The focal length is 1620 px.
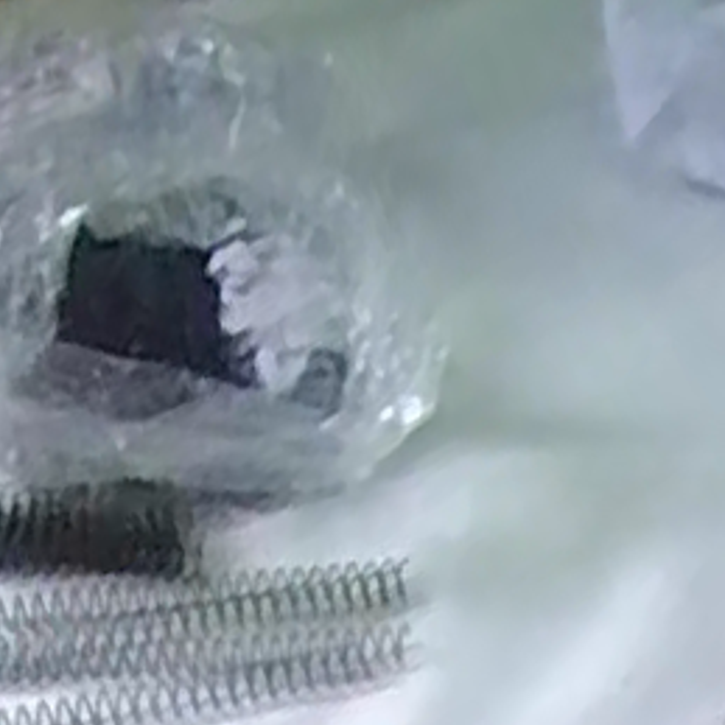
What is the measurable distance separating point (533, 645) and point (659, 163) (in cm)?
36.5

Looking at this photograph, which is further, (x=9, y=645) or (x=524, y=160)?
(x=524, y=160)

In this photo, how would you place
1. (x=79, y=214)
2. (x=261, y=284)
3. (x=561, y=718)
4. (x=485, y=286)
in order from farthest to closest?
(x=485, y=286)
(x=261, y=284)
(x=79, y=214)
(x=561, y=718)

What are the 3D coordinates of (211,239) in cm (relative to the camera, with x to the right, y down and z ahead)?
(-5.8, -4.7, 62.6)

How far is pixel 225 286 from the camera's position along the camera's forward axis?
0.64m

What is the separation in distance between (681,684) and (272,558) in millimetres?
146

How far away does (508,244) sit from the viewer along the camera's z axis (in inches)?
31.28

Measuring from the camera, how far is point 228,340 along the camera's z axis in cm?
63.7

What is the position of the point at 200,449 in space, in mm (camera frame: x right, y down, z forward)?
(-54, 29, 535)

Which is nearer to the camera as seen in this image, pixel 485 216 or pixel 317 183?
pixel 317 183

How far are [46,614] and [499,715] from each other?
0.510ft

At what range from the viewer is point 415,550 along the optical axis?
1.890 feet

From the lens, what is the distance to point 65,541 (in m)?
0.55

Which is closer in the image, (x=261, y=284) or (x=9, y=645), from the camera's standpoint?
(x=9, y=645)

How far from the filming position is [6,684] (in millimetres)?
509

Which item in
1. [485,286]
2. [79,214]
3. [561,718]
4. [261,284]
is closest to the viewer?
[561,718]

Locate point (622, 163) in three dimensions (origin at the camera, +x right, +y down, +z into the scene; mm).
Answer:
(131, -99, 831)

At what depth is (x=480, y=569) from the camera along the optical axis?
0.57 metres

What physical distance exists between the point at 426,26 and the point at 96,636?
0.56m

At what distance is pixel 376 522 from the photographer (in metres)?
0.59

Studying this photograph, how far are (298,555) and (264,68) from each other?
1.029 ft

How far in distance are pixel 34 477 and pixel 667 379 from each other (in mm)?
319

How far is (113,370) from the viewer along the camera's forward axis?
0.52 meters
